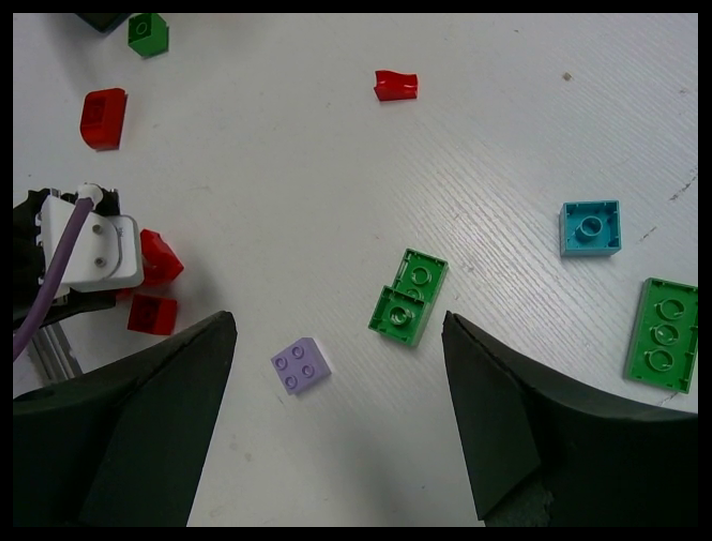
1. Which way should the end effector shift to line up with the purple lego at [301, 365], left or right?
left
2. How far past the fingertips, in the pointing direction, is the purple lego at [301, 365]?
6.2cm
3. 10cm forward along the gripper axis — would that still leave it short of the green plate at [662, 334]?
no
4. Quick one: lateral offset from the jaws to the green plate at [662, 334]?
right by 19.3cm
